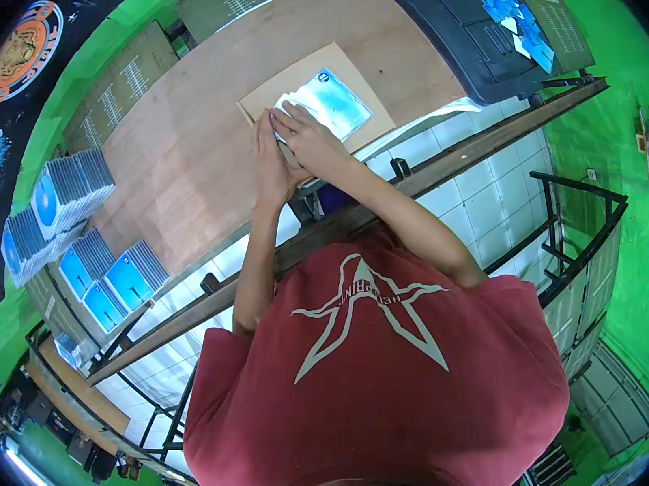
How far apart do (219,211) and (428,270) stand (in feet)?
1.367

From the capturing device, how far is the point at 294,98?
374 millimetres

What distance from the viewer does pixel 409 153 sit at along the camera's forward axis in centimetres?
121.0

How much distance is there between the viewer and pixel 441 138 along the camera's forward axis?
1.191 meters

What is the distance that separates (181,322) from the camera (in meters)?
0.578

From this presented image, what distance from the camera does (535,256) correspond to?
1.564 metres

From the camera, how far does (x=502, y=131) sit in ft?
1.452

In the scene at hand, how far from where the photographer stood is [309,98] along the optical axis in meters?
0.375

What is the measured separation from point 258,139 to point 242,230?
8.04 inches

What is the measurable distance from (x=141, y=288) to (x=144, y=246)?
0.334 feet

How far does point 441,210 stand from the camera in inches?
56.66

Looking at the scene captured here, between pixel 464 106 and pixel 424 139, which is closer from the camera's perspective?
pixel 464 106

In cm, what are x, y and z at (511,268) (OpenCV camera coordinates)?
(142.2, 18.4, 150.5)

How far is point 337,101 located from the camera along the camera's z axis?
0.378 metres

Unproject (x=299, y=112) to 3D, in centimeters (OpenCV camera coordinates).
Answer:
(-4.0, -20.9, 35.9)

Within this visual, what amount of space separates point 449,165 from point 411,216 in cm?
22.8

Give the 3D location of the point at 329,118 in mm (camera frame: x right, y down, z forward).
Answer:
(8, -210, 384)

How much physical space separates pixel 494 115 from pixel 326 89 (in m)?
1.433

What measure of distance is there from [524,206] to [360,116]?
67.40 inches
